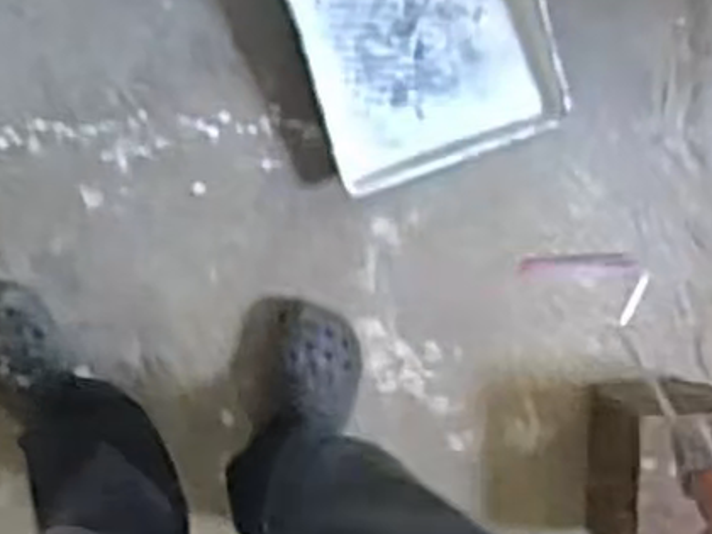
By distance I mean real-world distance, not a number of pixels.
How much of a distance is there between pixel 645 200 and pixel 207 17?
551 mm

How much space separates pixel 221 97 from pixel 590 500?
64.7cm

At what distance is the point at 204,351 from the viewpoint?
1391mm

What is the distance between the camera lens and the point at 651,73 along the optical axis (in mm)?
1459

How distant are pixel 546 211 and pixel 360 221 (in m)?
0.229

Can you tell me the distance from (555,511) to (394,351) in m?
0.283

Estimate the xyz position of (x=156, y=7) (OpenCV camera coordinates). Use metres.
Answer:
(-0.217, -0.282, 1.340)

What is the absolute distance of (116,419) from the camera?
1231 mm

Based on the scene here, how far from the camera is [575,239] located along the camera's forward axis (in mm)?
1456

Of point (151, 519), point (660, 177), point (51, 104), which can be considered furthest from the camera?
point (660, 177)

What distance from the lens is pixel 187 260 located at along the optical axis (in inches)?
54.60

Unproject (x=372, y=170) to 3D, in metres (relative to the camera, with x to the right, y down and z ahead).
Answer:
(0.017, -0.107, 1.371)

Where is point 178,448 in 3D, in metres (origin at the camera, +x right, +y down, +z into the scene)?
(-0.195, 0.198, 1.373)

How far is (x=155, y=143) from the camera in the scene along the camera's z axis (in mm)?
1365

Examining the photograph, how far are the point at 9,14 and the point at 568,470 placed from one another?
830 mm

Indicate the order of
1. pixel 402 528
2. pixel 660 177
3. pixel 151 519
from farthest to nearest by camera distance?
pixel 660 177, pixel 151 519, pixel 402 528

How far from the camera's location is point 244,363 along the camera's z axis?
1.393 meters

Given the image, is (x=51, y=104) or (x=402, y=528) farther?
(x=51, y=104)

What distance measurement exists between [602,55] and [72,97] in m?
0.604

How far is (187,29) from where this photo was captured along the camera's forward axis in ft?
4.437

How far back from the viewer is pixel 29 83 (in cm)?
132.5

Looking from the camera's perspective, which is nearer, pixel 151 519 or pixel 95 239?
pixel 151 519

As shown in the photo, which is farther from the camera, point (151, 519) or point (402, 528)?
point (151, 519)
